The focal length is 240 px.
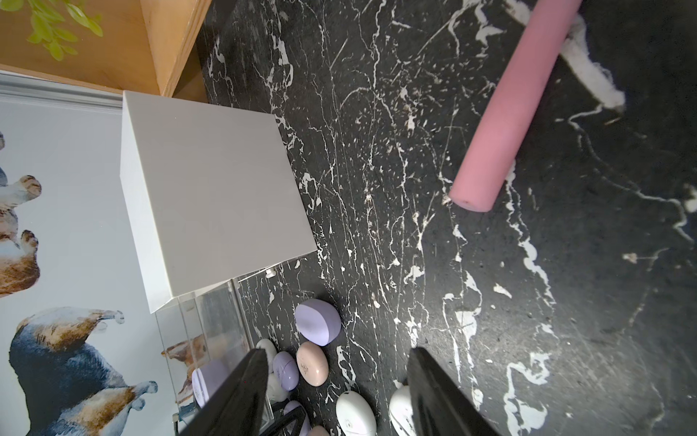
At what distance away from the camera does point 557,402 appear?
149mm

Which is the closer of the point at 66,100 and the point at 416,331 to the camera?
the point at 416,331

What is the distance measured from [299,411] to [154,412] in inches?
21.84

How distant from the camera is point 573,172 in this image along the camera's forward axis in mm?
129

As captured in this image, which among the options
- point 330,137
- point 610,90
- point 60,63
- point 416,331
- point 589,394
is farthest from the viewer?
point 60,63

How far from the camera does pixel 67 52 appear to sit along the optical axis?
229 mm

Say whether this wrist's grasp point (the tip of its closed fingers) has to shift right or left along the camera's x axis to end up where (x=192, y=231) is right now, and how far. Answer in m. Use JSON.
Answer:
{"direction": "left", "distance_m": 0.122}

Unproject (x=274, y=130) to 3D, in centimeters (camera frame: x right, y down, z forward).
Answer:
(-7.8, -10.2, 29.8)

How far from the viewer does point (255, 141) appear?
27.5 centimetres

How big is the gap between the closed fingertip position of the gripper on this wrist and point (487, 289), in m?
0.125

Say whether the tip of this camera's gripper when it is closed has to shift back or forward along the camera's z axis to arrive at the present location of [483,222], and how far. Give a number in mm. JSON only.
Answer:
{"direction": "forward", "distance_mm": 67}

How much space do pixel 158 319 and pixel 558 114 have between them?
859mm

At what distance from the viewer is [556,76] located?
12.8cm

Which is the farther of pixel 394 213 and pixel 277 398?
pixel 277 398

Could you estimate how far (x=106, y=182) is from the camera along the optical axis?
2.015 ft

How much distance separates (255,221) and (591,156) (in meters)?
0.246

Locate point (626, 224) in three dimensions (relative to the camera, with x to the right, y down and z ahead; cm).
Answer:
(14.1, 0.2, 11.9)

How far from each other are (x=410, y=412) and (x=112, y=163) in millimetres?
816

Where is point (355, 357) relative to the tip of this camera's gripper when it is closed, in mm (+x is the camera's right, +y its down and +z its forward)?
(19, 90, 174)

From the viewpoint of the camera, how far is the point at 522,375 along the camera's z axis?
160 millimetres

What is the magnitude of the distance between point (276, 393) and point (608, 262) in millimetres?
413

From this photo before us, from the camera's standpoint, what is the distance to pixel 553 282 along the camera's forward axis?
0.141m

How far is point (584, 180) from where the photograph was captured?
127 millimetres

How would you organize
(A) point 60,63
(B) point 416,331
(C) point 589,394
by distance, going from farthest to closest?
1. (A) point 60,63
2. (B) point 416,331
3. (C) point 589,394

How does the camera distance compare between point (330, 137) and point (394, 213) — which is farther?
point (330, 137)

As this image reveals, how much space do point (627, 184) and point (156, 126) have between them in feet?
1.038

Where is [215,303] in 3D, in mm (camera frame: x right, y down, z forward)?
(-293, 186, 586)
